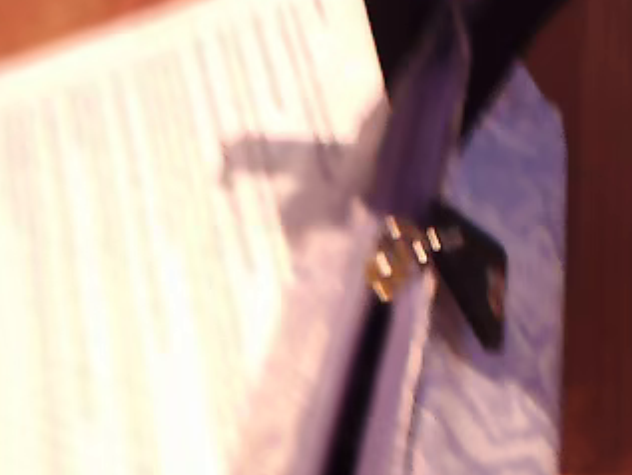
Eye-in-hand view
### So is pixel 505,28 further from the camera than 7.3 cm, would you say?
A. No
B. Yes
B

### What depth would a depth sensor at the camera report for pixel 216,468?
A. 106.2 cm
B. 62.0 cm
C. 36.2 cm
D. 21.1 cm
D

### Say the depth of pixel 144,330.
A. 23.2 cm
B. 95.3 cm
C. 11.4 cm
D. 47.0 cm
A

